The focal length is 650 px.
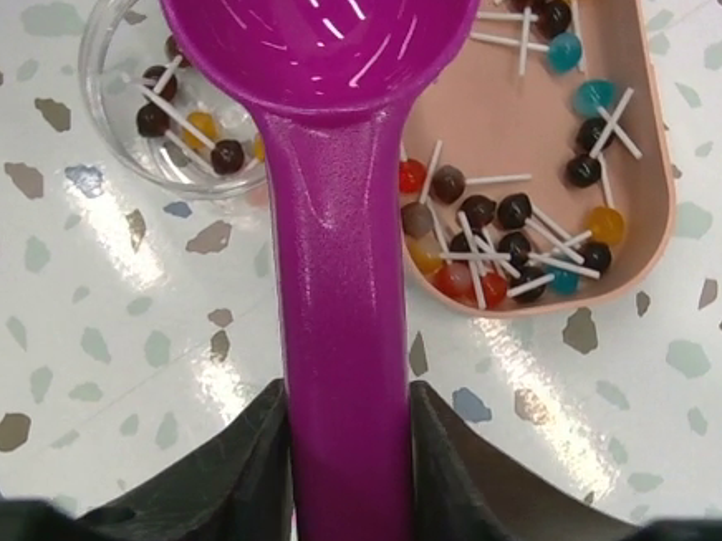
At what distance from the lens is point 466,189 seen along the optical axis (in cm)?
27.3

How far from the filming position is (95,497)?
0.271 metres

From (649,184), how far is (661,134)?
0.063 feet

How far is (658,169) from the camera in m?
0.240

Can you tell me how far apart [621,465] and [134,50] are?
10.76 inches

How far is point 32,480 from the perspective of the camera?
0.893ft

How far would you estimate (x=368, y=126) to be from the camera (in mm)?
106

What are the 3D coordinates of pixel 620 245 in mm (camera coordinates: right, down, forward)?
(105, -10, 265)

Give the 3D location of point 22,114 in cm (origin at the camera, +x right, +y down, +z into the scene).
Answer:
(-14.6, -6.7, 28.4)

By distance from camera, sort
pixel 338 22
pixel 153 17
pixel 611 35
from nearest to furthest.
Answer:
pixel 338 22
pixel 611 35
pixel 153 17

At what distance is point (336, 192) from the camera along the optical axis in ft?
0.348

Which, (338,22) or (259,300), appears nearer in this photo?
(338,22)

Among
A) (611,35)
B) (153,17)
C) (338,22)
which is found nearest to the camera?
(338,22)

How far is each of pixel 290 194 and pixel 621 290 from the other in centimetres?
16.4

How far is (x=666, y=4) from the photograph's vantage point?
0.933 ft

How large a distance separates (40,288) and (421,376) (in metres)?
0.168

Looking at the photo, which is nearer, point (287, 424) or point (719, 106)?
point (287, 424)

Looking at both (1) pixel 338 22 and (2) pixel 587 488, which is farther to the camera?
(2) pixel 587 488

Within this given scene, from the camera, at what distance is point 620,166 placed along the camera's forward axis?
0.265 metres

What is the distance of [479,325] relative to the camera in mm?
275

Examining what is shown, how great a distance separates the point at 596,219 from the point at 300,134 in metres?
0.191

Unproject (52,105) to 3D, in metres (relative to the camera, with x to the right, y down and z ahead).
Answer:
(-0.133, -0.071, 0.284)

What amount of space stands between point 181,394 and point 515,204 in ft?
0.524
